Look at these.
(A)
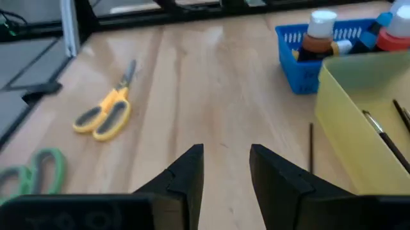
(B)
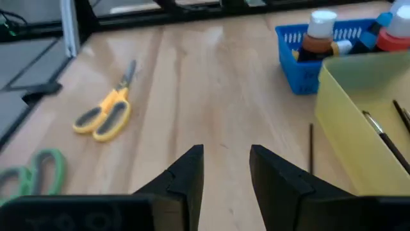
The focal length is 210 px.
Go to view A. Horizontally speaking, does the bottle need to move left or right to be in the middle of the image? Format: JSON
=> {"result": "left"}
